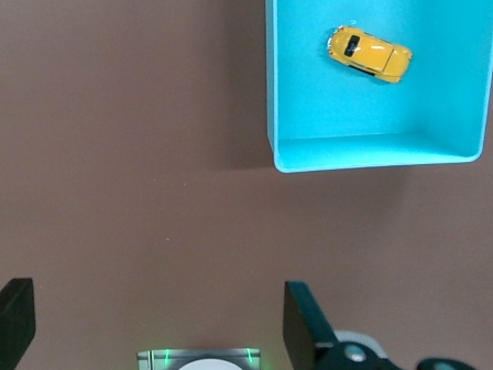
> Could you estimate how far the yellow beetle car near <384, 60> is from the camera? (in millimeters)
Its depth is about 529 millimeters.
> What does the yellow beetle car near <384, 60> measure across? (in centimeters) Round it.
4 centimeters, roughly.
